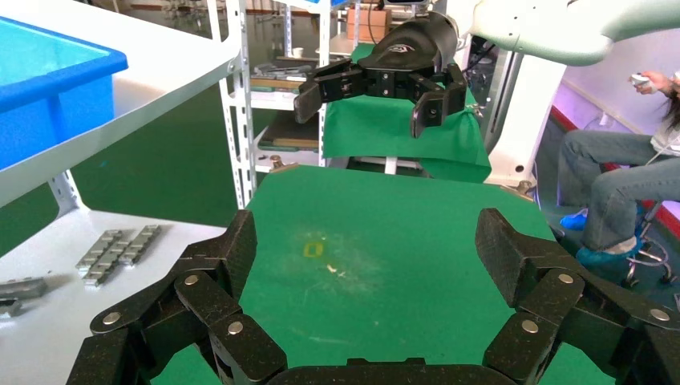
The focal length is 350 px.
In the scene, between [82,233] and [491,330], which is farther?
[82,233]

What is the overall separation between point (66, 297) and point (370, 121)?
3.416 ft

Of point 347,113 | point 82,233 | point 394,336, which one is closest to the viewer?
point 394,336

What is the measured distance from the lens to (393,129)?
1.348 meters

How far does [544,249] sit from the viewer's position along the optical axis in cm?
12.3

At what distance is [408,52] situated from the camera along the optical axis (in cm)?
36.7

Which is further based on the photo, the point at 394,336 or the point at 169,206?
the point at 169,206

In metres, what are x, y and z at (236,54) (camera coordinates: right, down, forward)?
(-0.170, -0.231, 0.565)

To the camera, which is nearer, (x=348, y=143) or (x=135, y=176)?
(x=348, y=143)

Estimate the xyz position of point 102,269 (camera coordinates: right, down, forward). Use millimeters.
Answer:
(-470, 143, 682)

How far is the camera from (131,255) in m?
0.717

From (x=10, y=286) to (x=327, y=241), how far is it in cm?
58.2

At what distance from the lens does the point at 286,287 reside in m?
0.528

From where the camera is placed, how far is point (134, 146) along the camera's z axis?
2619mm

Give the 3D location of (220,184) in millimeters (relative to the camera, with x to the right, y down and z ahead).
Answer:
(-780, -83, 2267)

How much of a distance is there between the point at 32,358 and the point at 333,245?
0.500m

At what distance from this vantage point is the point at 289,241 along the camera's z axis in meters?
0.615

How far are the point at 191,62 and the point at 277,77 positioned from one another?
3.950 feet

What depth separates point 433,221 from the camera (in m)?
0.693

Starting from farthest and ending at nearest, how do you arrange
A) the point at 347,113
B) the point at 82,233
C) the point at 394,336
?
the point at 347,113 → the point at 82,233 → the point at 394,336

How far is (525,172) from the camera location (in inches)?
84.12

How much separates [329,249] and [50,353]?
0.471 meters

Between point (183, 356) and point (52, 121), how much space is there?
30.0cm
